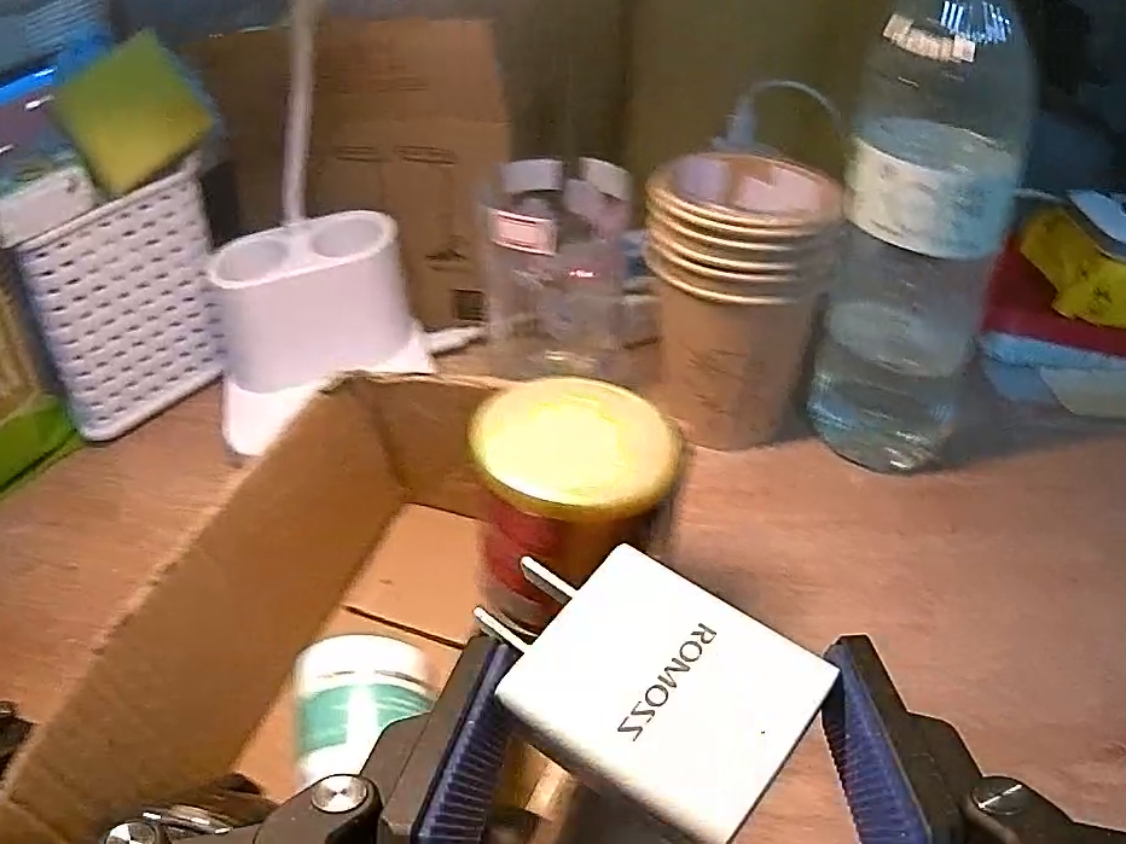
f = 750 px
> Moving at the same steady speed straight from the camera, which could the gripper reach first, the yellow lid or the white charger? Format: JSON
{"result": "the white charger"}
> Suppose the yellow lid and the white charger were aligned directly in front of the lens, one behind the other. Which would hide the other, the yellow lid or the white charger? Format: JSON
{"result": "the white charger"}
